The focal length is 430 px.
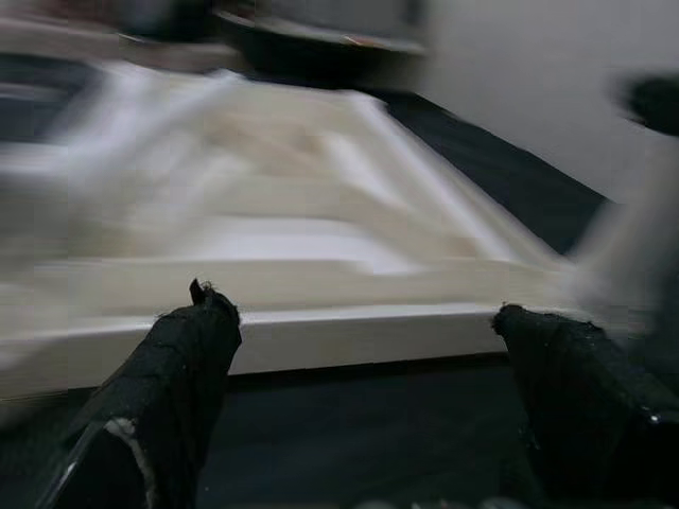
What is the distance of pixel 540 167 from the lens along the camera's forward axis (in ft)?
1.876

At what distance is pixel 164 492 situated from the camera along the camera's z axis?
6.5cm

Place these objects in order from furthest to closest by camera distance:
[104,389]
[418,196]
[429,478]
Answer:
[418,196] → [429,478] → [104,389]

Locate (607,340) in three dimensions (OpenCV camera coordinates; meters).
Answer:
(0.049, 0.016, 0.079)

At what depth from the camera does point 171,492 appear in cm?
6.6

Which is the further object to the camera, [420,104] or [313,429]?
[420,104]

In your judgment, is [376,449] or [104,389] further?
[376,449]

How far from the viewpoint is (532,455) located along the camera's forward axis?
88 millimetres

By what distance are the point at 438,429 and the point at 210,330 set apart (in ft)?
0.481

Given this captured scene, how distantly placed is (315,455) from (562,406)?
12.2 centimetres

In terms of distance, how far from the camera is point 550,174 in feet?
1.818

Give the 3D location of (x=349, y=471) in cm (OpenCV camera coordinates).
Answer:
(0.3, 8.8, 17.3)

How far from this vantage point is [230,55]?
0.861 m

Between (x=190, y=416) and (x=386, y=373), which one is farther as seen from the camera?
(x=386, y=373)

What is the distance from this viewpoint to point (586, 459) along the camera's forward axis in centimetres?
7.2

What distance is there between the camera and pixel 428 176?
0.381 m

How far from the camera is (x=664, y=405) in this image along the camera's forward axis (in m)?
0.062

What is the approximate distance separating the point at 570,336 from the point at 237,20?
92.5cm

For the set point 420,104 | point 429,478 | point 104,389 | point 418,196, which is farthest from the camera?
point 420,104

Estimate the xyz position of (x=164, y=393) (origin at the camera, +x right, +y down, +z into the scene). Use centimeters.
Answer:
(-2.7, 2.2, 6.6)

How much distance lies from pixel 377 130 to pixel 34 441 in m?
0.401

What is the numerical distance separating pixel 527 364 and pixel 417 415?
0.117 meters

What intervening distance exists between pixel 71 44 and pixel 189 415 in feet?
3.698
